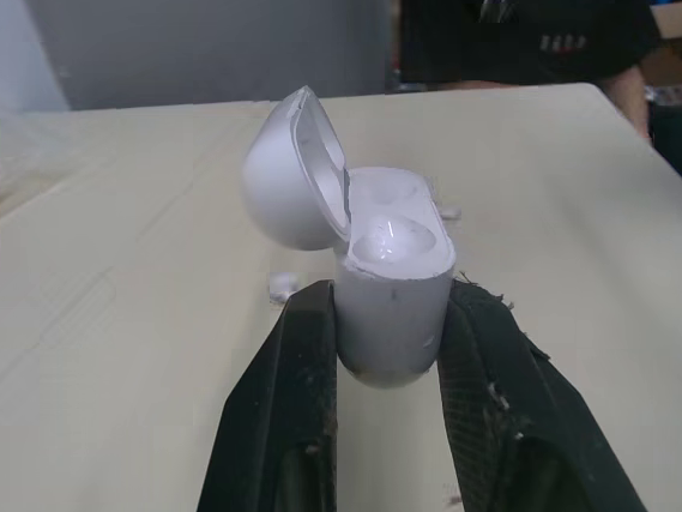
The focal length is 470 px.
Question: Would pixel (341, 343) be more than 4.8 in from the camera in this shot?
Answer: No.

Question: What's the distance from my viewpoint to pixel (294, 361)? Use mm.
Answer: 69 mm.

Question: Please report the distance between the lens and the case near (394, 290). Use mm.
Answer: 74 mm.

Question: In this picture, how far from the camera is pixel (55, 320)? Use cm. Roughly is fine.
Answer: 28 cm.

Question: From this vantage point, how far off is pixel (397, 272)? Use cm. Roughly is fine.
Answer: 7 cm.

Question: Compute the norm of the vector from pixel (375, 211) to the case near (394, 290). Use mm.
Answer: 17 mm.

